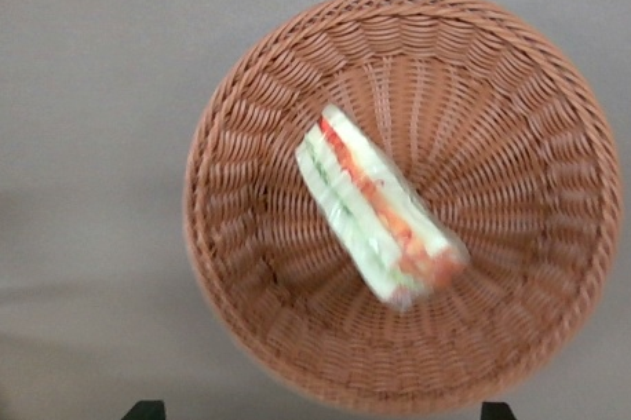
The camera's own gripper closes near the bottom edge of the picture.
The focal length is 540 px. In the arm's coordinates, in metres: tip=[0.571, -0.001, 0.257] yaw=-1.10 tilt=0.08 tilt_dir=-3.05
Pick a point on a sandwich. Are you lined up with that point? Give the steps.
Sandwich: at (378, 208)
Where the gripper would land: (352, 266)
Offset right in the picture: about 0.015 m
Offset up in the picture: about 0.033 m
Picture right, in the arm's axes = (cos(yaw), sin(yaw)) = (cos(-1.10), sin(-1.10)) = (0.454, -0.891)
Picture up, in the arm's axes = (-sin(yaw), cos(yaw)) = (0.891, 0.454)
Move = offset right * picture right + offset up * picture up = 0.015 * (0.454, -0.891) + 0.033 * (0.891, 0.454) = (0.036, 0.002) m
Goal = tip + move = (0.571, -0.001) + (0.036, 0.002) = (0.607, 0.001) m
Length of the move = sqrt(0.036^2 + 0.002^2) = 0.036 m
Lined up (within 0.02 m)? 0.036 >= 0.02, so no
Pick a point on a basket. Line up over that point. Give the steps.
Basket: at (254, 300)
Where the gripper would land: (352, 266)
Offset right in the picture: about -0.079 m
Offset up in the picture: about -0.051 m
Picture right, in the arm's axes = (cos(yaw), sin(yaw)) = (cos(-1.10), sin(-1.10)) = (0.454, -0.891)
Picture up, in the arm's axes = (-sin(yaw), cos(yaw)) = (0.891, 0.454)
Move = offset right * picture right + offset up * picture up = -0.079 * (0.454, -0.891) + (-0.051) * (0.891, 0.454) = (-0.081, 0.047) m
Goal = tip + move = (0.571, -0.001) + (-0.081, 0.047) = (0.490, 0.046) m
Length of the move = sqrt((-0.081)^2 + 0.047^2) = 0.094 m
Lined up already (within 0.02 m)? 0.094 >= 0.02, so no
